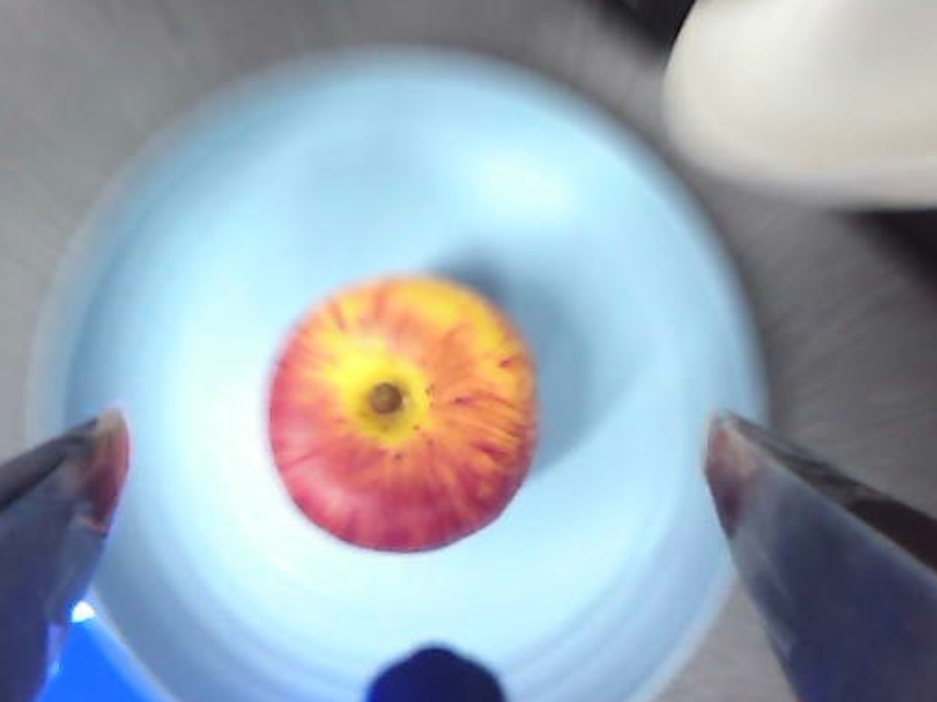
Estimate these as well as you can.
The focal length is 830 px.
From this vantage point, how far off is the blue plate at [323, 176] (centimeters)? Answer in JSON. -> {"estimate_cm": 25.1}
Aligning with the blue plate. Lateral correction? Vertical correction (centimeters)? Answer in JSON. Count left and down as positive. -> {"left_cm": 2.9, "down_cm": -0.8}
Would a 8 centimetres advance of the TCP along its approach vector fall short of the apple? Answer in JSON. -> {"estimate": false}
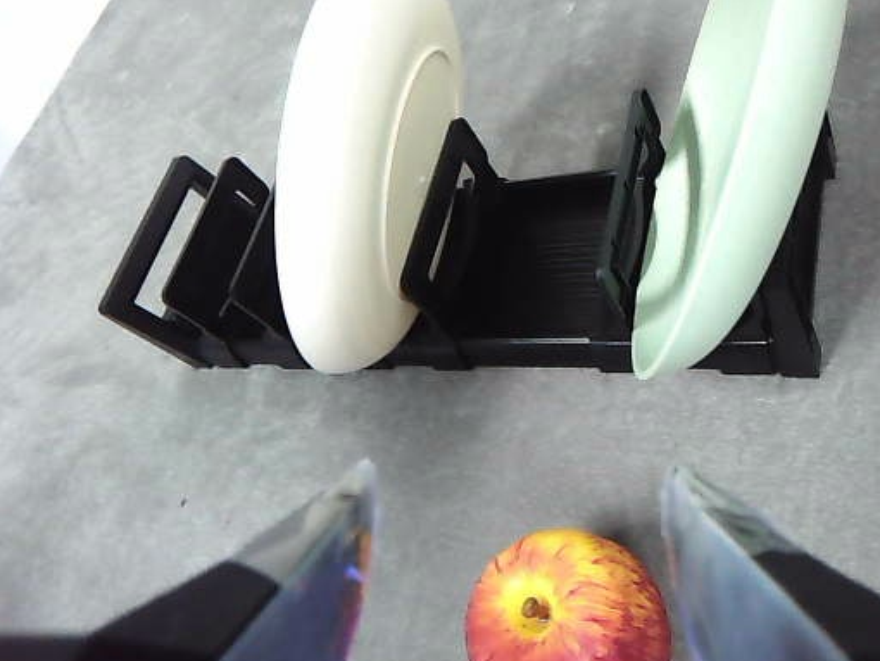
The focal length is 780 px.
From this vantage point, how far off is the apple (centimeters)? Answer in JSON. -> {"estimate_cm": 26.6}
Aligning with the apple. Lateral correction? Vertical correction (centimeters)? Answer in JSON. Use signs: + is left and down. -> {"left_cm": -1.6, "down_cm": 11.4}
